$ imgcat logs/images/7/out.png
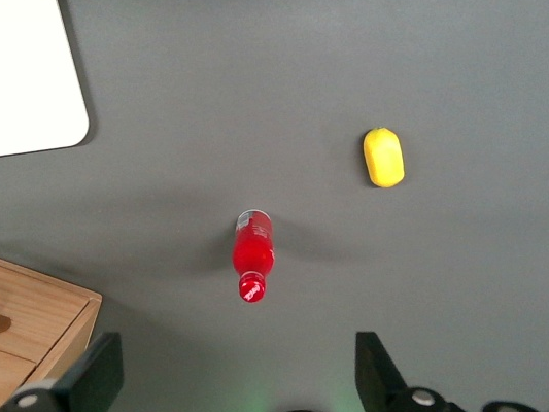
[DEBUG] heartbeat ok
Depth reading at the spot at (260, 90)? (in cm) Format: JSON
{"estimate_cm": 52.9}
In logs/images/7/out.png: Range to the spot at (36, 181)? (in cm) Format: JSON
{"estimate_cm": 55.7}
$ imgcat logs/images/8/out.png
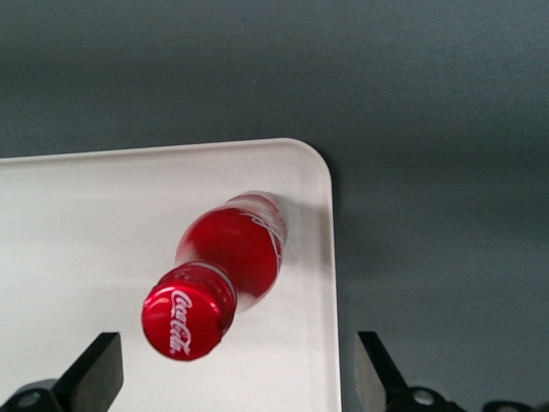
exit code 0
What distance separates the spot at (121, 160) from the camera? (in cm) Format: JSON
{"estimate_cm": 30.4}
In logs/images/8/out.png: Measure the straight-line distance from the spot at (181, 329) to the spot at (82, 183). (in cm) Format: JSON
{"estimate_cm": 21.5}
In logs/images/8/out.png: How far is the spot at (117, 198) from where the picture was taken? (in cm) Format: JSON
{"estimate_cm": 30.7}
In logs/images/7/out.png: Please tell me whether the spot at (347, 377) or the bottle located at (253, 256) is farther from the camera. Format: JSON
{"estimate": "spot at (347, 377)"}
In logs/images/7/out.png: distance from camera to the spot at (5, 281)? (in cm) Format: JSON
{"estimate_cm": 55.4}
